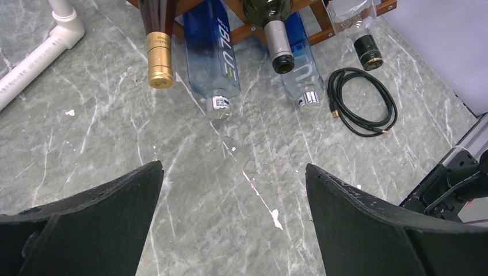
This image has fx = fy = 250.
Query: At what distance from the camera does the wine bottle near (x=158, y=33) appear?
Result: 30 cm
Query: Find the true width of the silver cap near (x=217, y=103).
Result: 3 cm
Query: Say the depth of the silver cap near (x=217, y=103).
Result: 35 cm
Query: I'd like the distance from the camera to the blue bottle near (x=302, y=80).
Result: 40 cm
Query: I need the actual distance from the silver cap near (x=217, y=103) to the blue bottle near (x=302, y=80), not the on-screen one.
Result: 15 cm
